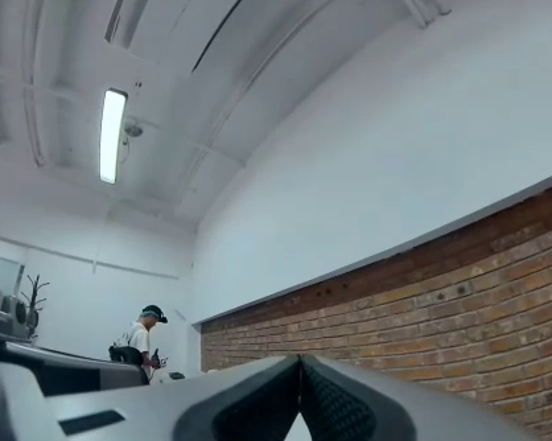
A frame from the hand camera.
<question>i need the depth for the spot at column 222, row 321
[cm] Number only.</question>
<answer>208</answer>
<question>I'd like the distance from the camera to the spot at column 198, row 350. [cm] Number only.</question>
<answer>245</answer>
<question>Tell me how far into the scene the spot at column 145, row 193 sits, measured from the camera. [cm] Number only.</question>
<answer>300</answer>
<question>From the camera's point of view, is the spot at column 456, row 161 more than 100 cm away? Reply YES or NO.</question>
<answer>NO</answer>
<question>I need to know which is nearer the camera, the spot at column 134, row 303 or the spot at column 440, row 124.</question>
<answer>spot at column 440, row 124</answer>
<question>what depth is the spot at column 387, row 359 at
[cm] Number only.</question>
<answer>66</answer>
